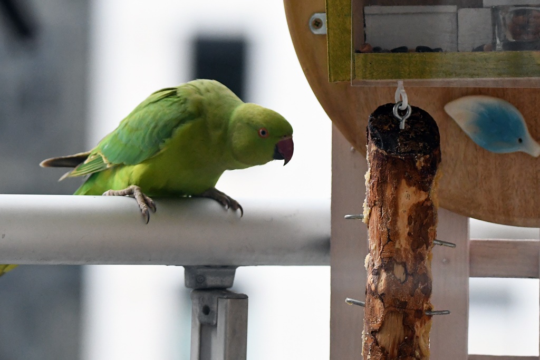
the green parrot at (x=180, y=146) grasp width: 0.089 m
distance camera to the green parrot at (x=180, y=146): 0.668 m
